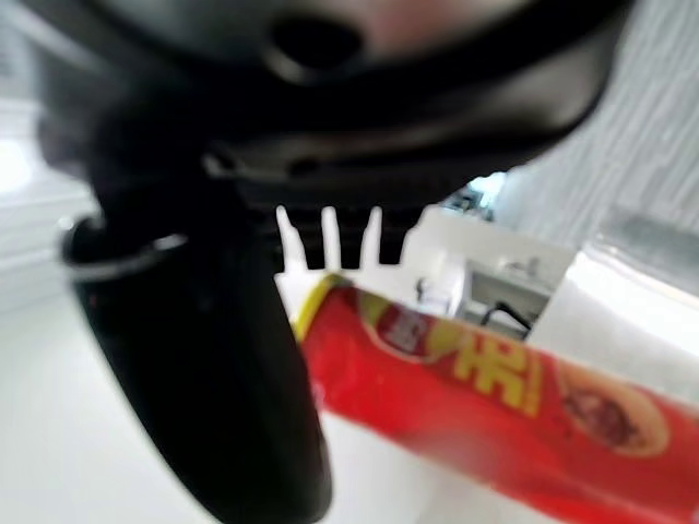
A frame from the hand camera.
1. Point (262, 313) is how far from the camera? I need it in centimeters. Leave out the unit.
6.6
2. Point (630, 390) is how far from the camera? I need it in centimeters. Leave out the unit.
12.7
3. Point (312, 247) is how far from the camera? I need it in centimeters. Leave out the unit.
14.4
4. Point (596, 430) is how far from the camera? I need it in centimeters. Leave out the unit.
11.6
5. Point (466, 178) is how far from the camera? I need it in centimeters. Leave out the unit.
6.8
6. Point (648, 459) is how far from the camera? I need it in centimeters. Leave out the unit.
11.0
